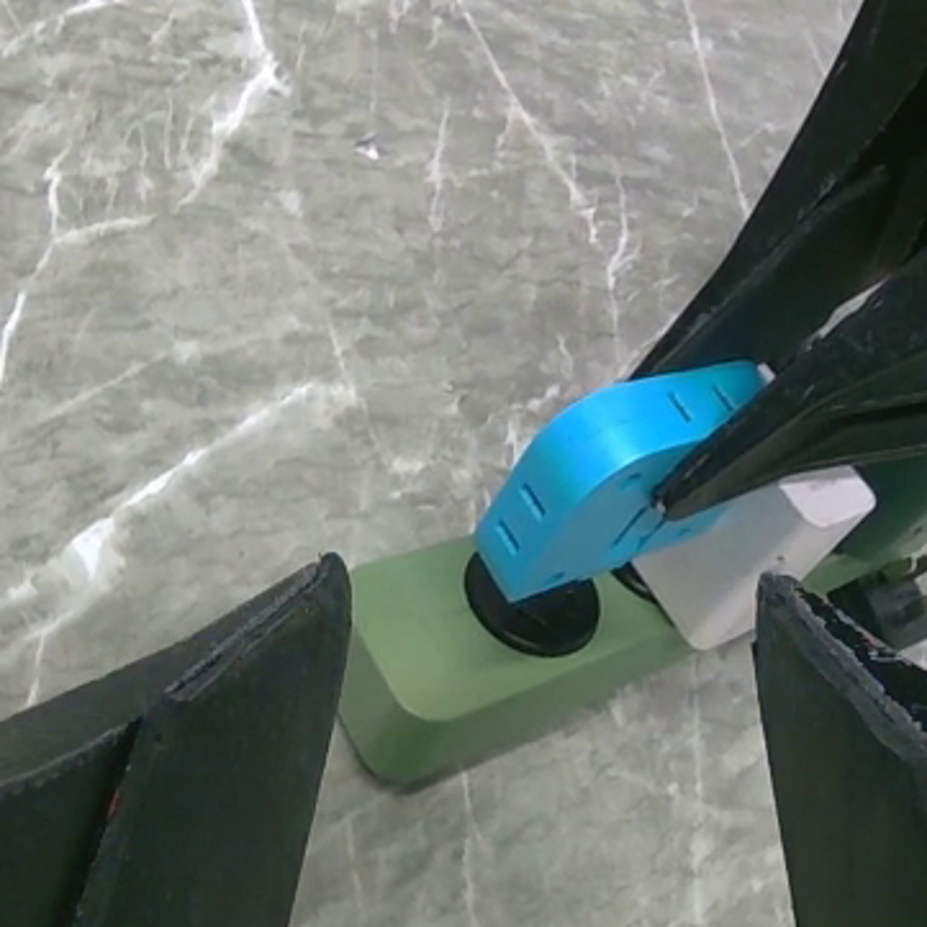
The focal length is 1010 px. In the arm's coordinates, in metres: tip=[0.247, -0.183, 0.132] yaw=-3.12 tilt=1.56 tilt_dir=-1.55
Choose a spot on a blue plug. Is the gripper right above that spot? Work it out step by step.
Blue plug: at (573, 514)
Going straight down, the gripper lands at: (274, 820)
Offset right in the image ~ 0.017 m
Offset up in the image ~ 0.034 m
Image right, in the arm's axes = (cos(yaw), sin(yaw)) = (cos(-3.12), sin(-3.12)) = (-1.000, -0.022)
Image up, in the arm's axes = (-sin(yaw), cos(yaw)) = (0.022, -1.000)
Move = offset right * image right + offset up * image up = 0.017 * (-1.000, -0.022) + 0.034 * (0.022, -1.000) = (-0.016, -0.034) m
Goal = tip + move = (0.247, -0.183) + (-0.016, -0.034) = (0.231, -0.217) m
Length of the move = sqrt((-0.016)**2 + (-0.034)**2) = 0.038 m
Lined up (within 0.02 m)? 0.038 >= 0.02, so no
